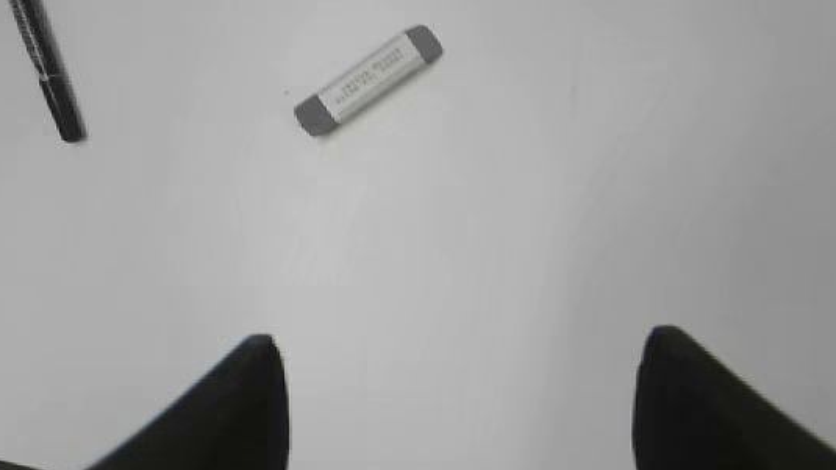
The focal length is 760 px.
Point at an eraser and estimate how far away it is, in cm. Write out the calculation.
Location: (396, 61)
Edges: (301, 126), (433, 36)
Apparent span = sqrt((433 - 301)^2 + (126 - 36)^2) = 160 px
Real span ≈ 6.5 cm
Depth = focal length * real span / apparent span = 760 * 6.5 / 160 = 30.9 cm
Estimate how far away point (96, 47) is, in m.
0.328
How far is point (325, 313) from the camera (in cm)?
32.5
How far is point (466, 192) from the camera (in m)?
0.320
